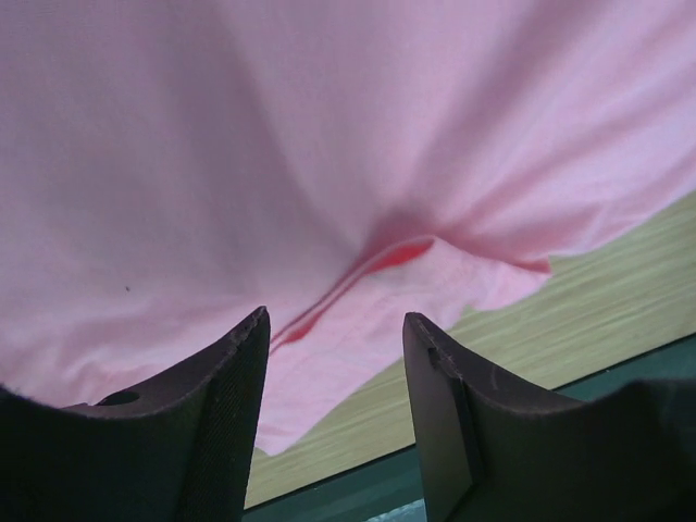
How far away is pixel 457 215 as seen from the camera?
0.17 m

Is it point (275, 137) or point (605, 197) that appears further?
point (605, 197)

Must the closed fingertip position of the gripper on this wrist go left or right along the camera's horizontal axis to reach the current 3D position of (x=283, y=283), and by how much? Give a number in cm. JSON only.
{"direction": "left", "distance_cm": 2.2}

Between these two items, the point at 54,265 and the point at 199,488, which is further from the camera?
the point at 54,265

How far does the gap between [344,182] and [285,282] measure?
1.91 inches

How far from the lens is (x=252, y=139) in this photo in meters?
0.13

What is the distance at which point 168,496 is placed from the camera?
0.06 m

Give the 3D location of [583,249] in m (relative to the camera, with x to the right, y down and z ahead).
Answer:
(0.111, -0.007, 0.201)

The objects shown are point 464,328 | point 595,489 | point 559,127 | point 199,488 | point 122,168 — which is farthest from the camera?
point 464,328

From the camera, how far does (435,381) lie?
0.10m

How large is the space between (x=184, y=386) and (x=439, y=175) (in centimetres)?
11.0

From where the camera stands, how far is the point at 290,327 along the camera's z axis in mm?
188

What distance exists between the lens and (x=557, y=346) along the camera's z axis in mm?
264

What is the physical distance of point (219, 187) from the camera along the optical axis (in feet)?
0.44

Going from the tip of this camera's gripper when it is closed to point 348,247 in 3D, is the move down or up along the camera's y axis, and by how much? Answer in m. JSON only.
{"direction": "up", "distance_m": 0.024}

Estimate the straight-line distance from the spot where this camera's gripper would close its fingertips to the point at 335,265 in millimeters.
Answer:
26

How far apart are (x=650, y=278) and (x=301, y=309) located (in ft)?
0.65

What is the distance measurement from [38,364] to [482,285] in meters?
0.18

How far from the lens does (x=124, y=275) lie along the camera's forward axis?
0.15 meters

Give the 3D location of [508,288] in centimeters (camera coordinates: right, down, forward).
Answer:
(6.4, 1.0, 17.1)

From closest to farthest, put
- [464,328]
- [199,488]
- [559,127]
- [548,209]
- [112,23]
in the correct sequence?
[199,488] → [112,23] → [559,127] → [548,209] → [464,328]

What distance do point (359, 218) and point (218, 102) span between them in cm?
6.2

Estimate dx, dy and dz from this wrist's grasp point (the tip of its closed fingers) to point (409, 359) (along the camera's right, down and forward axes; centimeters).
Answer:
(2.2, 1.2, -1.6)

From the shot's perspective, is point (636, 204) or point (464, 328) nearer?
point (636, 204)

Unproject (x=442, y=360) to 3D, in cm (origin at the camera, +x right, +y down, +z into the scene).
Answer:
(2.1, 2.2, 9.5)

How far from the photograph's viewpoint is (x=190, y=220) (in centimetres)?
13.9

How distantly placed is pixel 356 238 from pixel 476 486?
0.10 m
